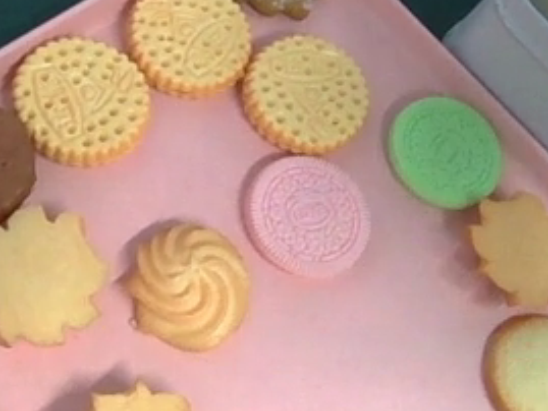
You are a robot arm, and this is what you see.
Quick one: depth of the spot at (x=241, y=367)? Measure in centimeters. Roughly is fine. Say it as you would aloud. Twenty-nine centimetres.
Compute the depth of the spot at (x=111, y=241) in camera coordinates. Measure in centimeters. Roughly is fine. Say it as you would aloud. Twenty-nine centimetres.
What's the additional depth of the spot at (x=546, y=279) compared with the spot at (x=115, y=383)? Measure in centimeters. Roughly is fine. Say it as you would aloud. Five centimetres.
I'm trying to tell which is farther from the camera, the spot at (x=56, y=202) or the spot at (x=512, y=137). The spot at (x=512, y=137).
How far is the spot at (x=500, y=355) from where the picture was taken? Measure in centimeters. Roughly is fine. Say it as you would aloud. Thirty-one centimetres.
